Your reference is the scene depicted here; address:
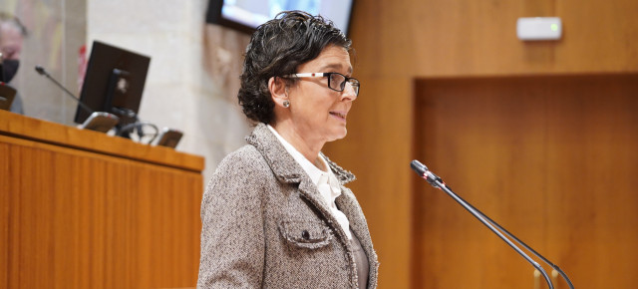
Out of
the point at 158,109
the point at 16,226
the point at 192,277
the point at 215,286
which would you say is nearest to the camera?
the point at 215,286

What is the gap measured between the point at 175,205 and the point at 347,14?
4.06 m

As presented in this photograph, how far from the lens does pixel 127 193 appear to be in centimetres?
530

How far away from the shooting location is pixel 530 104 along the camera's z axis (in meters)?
9.98

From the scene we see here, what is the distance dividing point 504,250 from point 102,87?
389 cm

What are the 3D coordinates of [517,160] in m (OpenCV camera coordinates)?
(1.28, 0.11, 9.95)

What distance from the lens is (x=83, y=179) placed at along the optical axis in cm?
484

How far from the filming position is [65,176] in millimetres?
4668

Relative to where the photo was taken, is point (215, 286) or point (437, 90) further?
point (437, 90)

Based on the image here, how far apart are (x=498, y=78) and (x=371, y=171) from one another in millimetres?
1016

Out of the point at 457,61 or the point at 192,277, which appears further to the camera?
the point at 457,61

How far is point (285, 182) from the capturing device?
316 cm

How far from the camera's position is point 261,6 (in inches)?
340

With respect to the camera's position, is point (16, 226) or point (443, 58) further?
point (443, 58)

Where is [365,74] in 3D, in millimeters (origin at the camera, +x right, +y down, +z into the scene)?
(303, -460, 10125)

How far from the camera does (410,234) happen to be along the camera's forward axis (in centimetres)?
979

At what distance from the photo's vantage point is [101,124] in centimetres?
546

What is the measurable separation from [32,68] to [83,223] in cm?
435

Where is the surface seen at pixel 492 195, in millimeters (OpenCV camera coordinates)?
(1122, 331, 9977)

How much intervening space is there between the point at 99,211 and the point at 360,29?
5.39 meters

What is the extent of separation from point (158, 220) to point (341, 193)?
2.20m

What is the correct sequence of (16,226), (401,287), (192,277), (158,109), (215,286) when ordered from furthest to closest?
(401,287)
(158,109)
(192,277)
(16,226)
(215,286)

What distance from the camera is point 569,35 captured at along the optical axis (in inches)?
372
